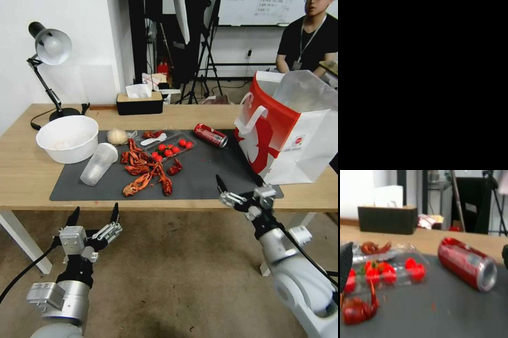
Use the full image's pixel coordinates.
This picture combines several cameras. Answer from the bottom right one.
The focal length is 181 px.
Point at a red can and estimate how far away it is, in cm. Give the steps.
Location: (467, 262)
Edges: (438, 246), (496, 281)
Size in pixels = √((496 - 438)² + (281 - 246)²) = 68 px
Real size ≈ 14.7 cm
Distance from the camera = focal length · real size / size in pixels = 181 · 14.7 / 68 = 39.1 cm
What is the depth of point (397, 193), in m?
0.728
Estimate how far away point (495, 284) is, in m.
0.395
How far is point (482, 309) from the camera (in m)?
0.325
